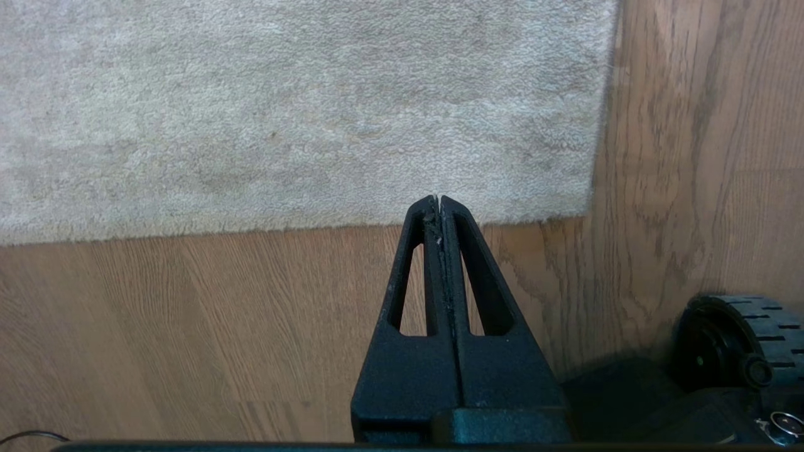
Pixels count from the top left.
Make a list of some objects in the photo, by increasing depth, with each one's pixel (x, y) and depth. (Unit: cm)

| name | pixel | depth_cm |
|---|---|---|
| black wheel | [721, 341] | 42.9 |
| beige rug | [118, 118] | 43.9 |

